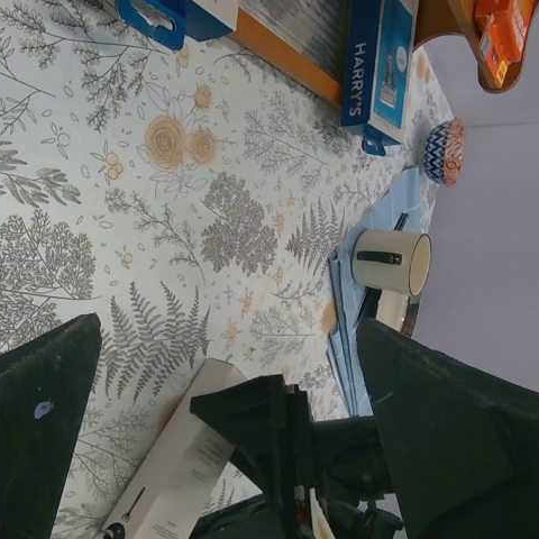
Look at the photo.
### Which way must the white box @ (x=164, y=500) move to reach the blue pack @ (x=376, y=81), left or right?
right

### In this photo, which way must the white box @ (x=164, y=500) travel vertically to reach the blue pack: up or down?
up

